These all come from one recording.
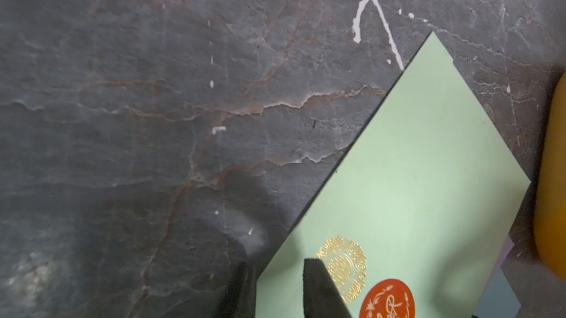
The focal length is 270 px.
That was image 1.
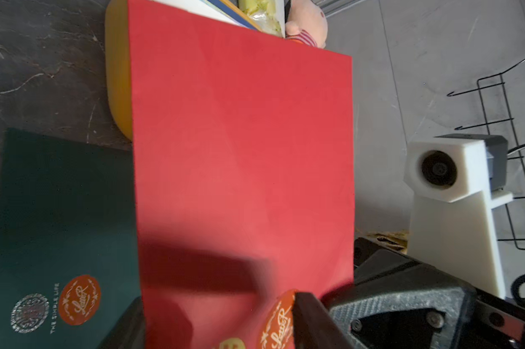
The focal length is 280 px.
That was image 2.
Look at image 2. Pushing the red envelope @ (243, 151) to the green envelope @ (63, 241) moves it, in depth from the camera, farther
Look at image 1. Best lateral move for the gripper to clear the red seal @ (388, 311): left.
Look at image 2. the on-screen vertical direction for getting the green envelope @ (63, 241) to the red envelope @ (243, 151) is up
